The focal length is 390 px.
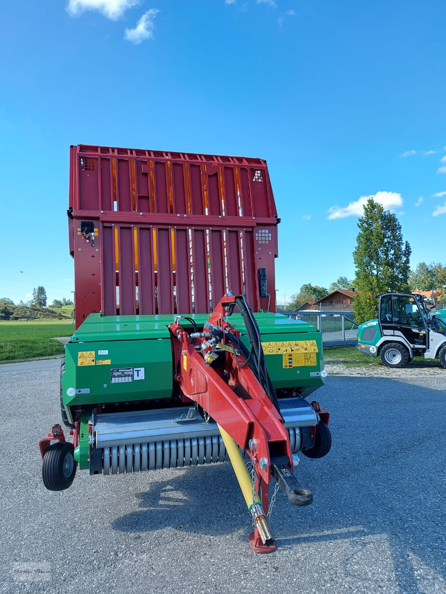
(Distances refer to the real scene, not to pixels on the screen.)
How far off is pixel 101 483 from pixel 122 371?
4.92 ft

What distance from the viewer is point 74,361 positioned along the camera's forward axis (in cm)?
283

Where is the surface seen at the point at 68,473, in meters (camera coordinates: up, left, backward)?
(-1.32, 1.15, -2.90)

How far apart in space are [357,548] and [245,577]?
786 millimetres

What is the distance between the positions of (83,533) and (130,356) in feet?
4.30

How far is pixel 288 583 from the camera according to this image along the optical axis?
7.49 ft

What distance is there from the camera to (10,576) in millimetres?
2371

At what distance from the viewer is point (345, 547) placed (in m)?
2.59

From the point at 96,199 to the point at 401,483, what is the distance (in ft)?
14.5

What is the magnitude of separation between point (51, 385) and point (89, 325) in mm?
6363

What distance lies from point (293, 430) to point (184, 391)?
0.95 metres

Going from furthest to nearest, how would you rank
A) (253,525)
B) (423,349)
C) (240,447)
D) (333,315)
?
(333,315) > (423,349) > (240,447) > (253,525)

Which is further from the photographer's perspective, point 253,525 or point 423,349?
point 423,349

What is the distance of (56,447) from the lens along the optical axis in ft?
9.41

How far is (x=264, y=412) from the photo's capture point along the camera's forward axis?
239 cm

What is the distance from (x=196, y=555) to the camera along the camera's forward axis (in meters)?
2.56

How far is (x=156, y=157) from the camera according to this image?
5.19 m

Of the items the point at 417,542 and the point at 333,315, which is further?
the point at 333,315

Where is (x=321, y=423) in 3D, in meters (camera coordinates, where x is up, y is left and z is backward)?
(-1.08, -0.84, -3.33)

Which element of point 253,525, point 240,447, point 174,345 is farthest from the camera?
point 174,345

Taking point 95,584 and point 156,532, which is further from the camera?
point 156,532

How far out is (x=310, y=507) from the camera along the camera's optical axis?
10.4ft

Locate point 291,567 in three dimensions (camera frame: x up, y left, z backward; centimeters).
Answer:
(-168, -43, -242)
